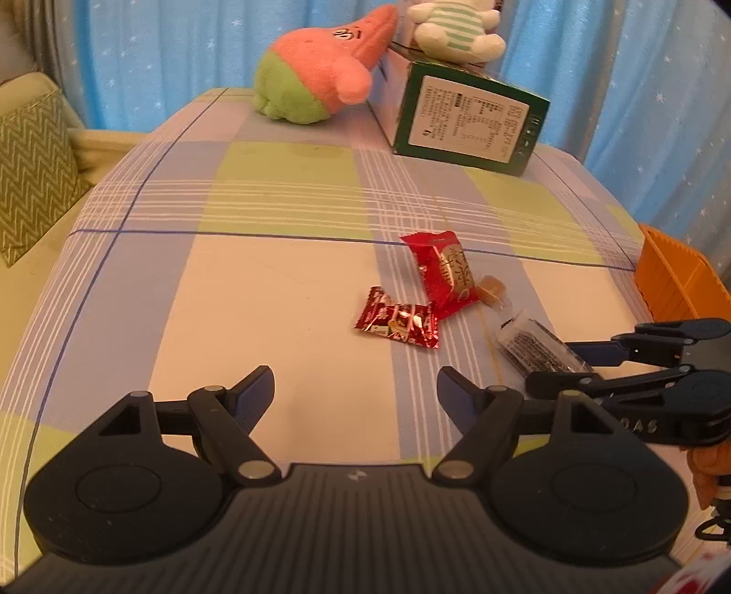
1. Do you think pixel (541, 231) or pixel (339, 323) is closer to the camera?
pixel (339, 323)
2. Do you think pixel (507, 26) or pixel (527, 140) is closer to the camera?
pixel (527, 140)
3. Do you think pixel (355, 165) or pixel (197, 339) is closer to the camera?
pixel (197, 339)
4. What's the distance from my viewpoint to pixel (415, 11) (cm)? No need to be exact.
31
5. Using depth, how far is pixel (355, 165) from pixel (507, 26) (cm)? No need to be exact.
50
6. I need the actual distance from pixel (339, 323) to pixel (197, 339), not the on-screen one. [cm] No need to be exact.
9
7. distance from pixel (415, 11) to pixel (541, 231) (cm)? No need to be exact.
31
